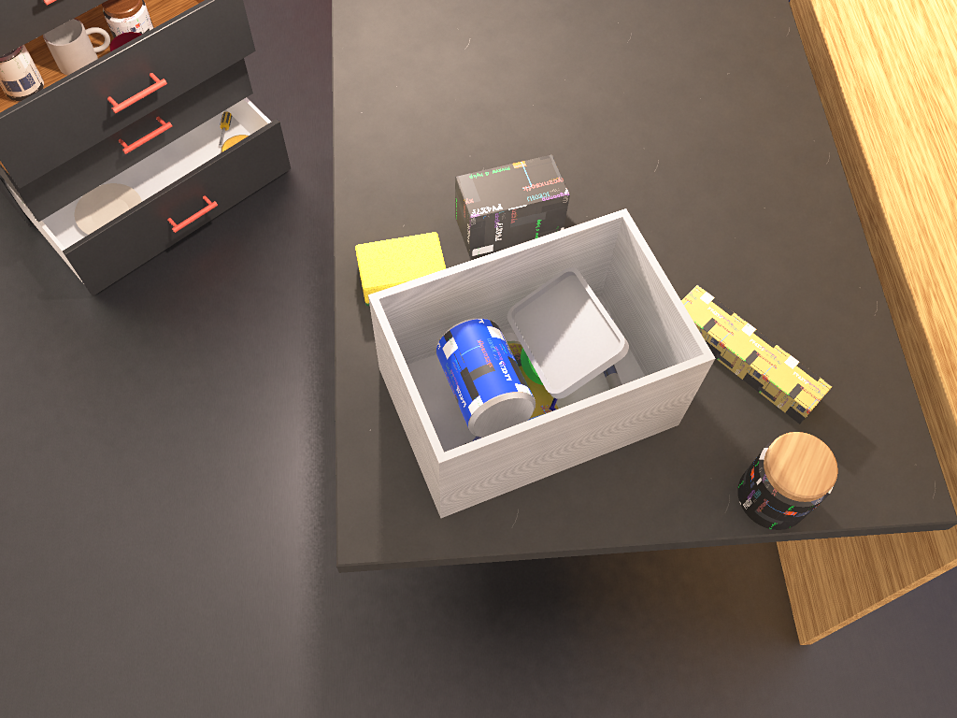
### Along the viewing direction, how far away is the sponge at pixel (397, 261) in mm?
1133

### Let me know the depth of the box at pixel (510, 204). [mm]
1124

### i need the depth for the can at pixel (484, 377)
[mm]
932

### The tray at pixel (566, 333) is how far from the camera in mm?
987

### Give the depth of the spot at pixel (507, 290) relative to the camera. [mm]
1050

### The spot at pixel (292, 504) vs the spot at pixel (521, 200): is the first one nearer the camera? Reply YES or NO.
NO

